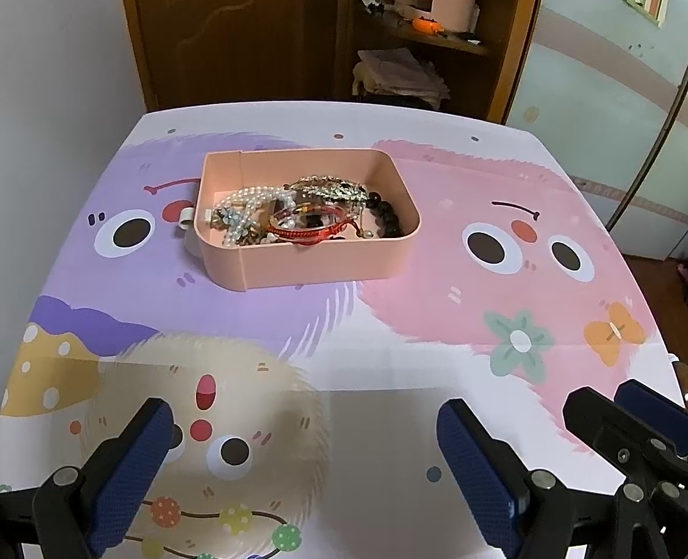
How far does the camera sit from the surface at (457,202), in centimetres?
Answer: I'd say 37.2 cm.
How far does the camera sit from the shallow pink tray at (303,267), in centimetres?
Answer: I'd say 26.4 cm.
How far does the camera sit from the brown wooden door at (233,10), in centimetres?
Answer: I'd say 107.7 cm.
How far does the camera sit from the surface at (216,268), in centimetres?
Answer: I'd say 25.2 cm.
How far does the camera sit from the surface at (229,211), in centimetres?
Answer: I'd say 29.8 cm.
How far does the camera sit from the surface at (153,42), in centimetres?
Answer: I'd say 110.1 cm.
